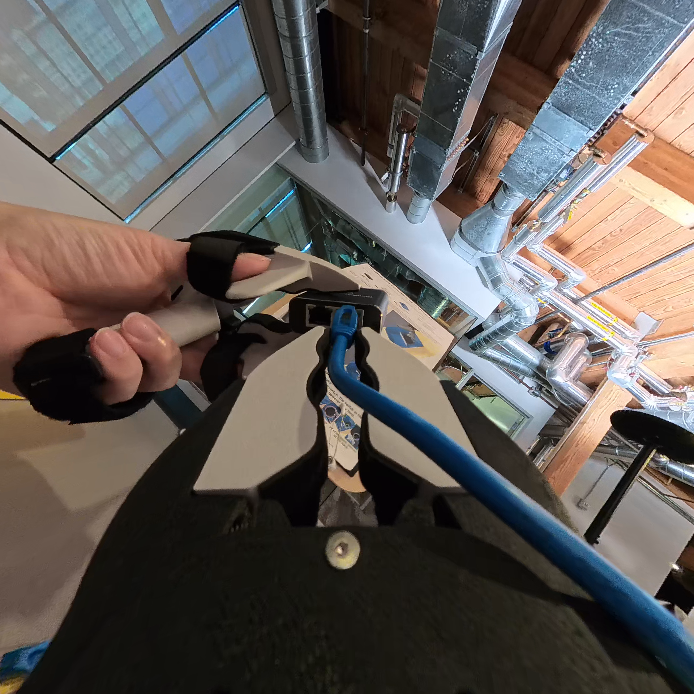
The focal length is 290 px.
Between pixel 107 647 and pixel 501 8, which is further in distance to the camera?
pixel 501 8

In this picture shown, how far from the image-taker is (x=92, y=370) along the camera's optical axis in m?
0.121

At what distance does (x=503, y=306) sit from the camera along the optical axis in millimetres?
3427

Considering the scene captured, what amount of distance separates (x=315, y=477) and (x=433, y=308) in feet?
15.112

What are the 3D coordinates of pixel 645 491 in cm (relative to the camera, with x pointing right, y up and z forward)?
(433.5, -210.3, 423.1)

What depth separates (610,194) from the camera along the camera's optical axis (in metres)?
2.263

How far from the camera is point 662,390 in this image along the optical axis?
2.519 meters

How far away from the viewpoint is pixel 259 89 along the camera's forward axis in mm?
3074

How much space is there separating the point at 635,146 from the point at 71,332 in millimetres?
2507

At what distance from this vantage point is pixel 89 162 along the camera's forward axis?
7.816ft

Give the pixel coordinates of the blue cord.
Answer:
(344, 318)

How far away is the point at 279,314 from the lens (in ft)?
1.721

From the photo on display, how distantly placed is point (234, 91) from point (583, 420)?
15.073ft

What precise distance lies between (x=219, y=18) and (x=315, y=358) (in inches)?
146.83

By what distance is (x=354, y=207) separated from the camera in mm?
3204

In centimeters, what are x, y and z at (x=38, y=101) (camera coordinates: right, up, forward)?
(-208.2, 166.0, 196.5)

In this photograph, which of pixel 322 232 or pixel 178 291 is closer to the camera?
pixel 178 291

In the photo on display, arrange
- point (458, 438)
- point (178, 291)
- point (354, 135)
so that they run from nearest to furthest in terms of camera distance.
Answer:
1. point (458, 438)
2. point (178, 291)
3. point (354, 135)
